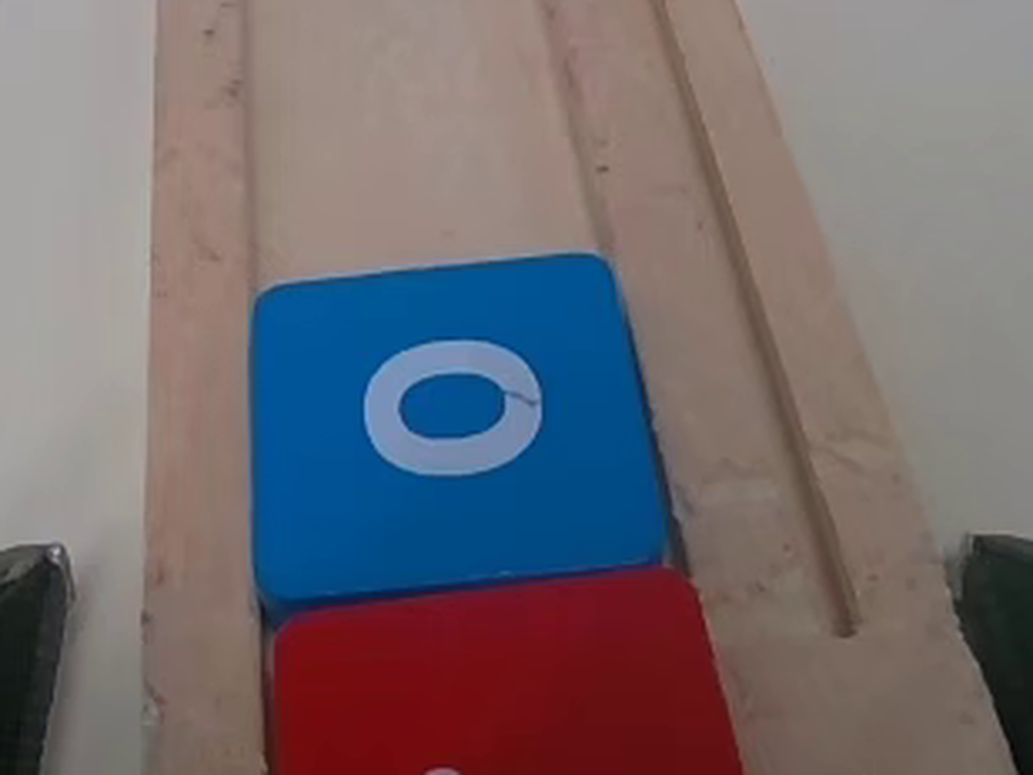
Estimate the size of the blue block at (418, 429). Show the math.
Real span ≈ 2.9 cm
Edge pixels: (253, 452), (644, 400)
Span in pixels = √((644 − 253)² + (452 − 400)²) = 394 px
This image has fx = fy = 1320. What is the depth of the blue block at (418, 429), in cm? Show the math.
Depth = focal length × real span ÷ span in pixels = 1320 × 2.9 ÷ 394 = 9.7 cm
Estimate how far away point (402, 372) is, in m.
0.100
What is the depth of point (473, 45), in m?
0.128
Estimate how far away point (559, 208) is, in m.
0.115
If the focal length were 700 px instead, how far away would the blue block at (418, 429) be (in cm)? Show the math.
Depth = focal length × real span ÷ span in pixels = 700 × 2.9 ÷ 394 = 5.2 cm
